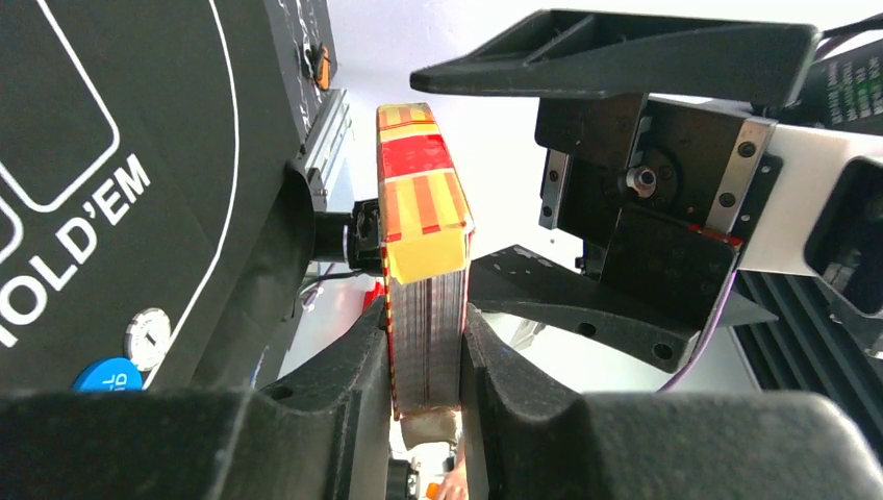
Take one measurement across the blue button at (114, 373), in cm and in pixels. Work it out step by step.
Real span ≈ 3.5 cm
Endpoints: (79, 375), (139, 373)
Span in pixels = √((139 − 79)² + (375 − 373)²) = 60 px
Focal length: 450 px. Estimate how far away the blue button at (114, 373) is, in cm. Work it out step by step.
Depth = focal length × real span / span in pixels = 450 × 3.5 / 60 = 26.2 cm
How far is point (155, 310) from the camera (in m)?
0.290
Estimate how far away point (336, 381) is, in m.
0.080
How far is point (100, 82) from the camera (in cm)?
24.1
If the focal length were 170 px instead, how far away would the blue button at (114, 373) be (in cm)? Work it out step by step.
Depth = focal length × real span / span in pixels = 170 × 3.5 / 60 = 9.9 cm
